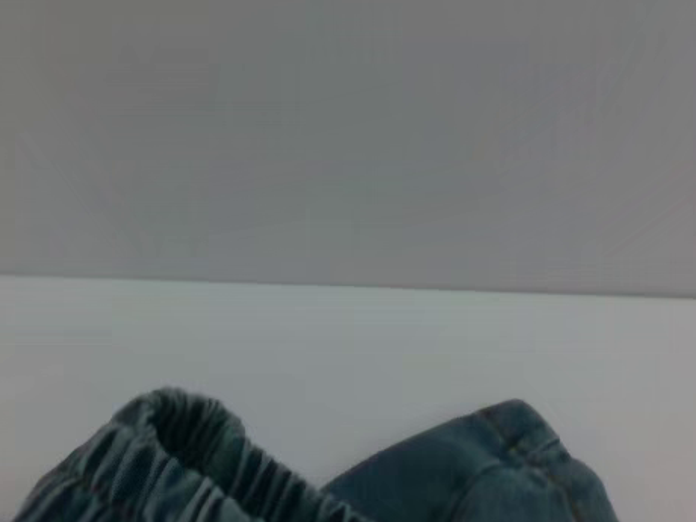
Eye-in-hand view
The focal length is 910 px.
The depth of the spot at pixel (264, 418) is 0.366 m.
From the lens, the plain grey wall at (306, 52) is about 0.358 m away.
In this image, the depth of the spot at pixel (115, 316) is roughly 0.423 m.
The spot at pixel (494, 371) has a depth from the camera of 0.377 m.
Taking depth into account, the spot at pixel (498, 174) and the plain grey wall at (306, 52) are 0.095 m apart.
The spot at pixel (618, 224) is at a depth of 0.390 m.
The camera sees the spot at pixel (498, 174) at a depth of 0.382 m.
